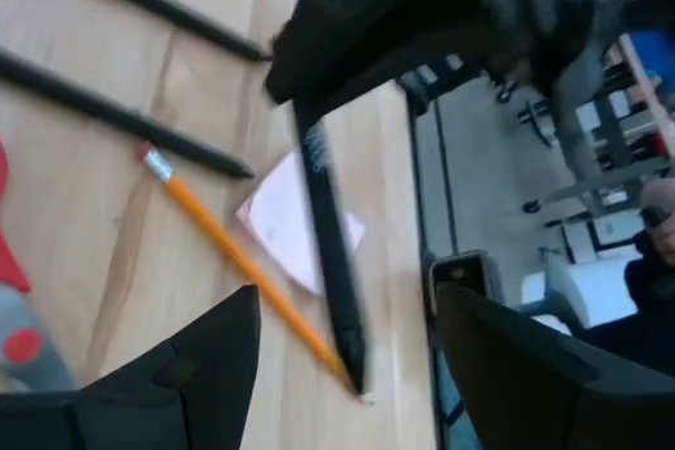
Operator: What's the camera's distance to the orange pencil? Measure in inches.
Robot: Roughly 7.5 inches from the viewpoint.
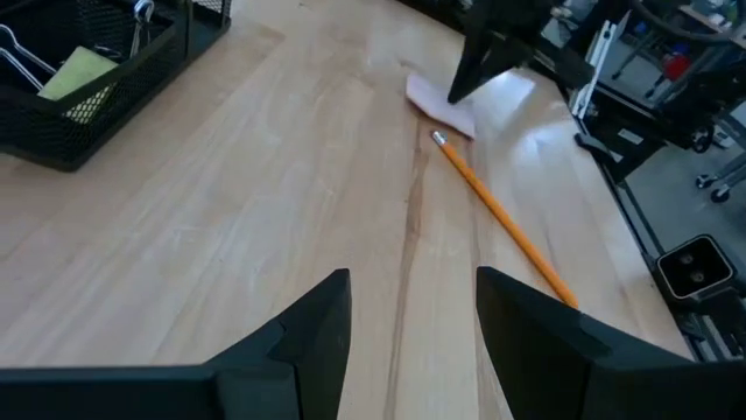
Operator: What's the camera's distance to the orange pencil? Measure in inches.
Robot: Roughly 10.5 inches from the viewpoint.
